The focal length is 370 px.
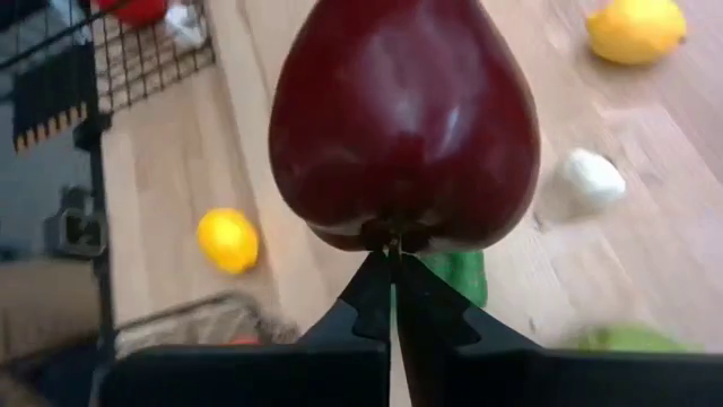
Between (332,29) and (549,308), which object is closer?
(332,29)

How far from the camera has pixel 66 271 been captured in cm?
40.4

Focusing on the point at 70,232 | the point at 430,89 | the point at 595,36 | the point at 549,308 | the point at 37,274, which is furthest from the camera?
the point at 37,274

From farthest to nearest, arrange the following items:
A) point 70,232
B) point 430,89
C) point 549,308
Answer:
point 70,232 → point 549,308 → point 430,89

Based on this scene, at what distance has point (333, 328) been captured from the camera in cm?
6.3

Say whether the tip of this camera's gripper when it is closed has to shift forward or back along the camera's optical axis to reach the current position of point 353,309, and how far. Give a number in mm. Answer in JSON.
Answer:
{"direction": "back", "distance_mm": 39}

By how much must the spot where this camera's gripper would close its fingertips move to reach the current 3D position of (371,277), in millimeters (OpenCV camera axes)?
(-9, -1, -23)

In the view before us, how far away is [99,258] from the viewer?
397 mm

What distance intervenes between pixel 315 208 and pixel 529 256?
0.26 metres

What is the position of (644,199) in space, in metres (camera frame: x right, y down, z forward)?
(0.226, -0.005, 0.292)

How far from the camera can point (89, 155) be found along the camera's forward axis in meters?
0.46

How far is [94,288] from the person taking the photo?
0.40 meters

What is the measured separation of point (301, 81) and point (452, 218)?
0.05 meters

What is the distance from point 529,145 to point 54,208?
0.55 meters

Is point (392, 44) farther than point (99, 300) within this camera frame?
No

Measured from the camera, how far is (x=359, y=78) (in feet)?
0.28

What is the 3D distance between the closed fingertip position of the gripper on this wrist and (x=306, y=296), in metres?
0.25

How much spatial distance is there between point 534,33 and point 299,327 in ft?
1.18

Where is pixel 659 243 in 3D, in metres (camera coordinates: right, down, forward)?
(0.229, 0.030, 0.281)

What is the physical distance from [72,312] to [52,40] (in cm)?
40.4

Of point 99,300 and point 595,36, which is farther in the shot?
point 99,300

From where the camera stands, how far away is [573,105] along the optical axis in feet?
1.07

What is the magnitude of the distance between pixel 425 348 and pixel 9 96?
0.72 meters

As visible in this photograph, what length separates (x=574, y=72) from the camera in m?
0.34

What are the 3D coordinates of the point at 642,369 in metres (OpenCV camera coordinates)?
(0.027, 0.016, 0.036)

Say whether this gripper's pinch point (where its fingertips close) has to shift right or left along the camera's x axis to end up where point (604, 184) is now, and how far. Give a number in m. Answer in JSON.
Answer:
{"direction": "right", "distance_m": 0.164}

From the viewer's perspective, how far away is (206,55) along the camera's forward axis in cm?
45.4
